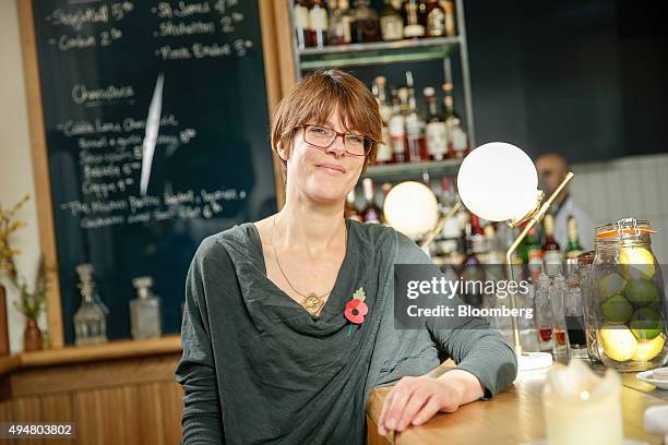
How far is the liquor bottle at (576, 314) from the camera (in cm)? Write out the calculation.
Edge pixels: (569, 258), (578, 358)
Real size ≈ 22.0 cm
Size in pixels = √((578 − 569)² + (358 − 258)²) = 100 px
Focal length ≈ 810 px
Distance from the camera = focal length × real size / size in pixels = 810 × 22.0 / 100 = 178.2 cm
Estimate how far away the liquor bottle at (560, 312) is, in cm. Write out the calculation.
Edge pixels: (556, 274), (562, 363)
Real size ≈ 19.9 cm
Size in pixels = √((562 − 556)² + (363 − 274)²) = 89 px
Distance from the camera = focal length × real size / size in pixels = 810 × 19.9 / 89 = 181.1 cm
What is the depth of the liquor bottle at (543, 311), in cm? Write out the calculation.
Edge pixels: (542, 272), (545, 351)
Real size ≈ 18.3 cm
Size in pixels = √((545 − 542)² + (351 − 272)²) = 79 px
Distance from the camera = focal length × real size / size in pixels = 810 × 18.3 / 79 = 187.6 cm
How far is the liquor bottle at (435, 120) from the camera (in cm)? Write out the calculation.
Edge pixels: (433, 87), (437, 160)
Real size ≈ 30.5 cm
Size in pixels = √((437 − 433)² + (160 − 87)²) = 73 px
Distance from the camera = focal length × real size / size in pixels = 810 × 30.5 / 73 = 338.4 cm
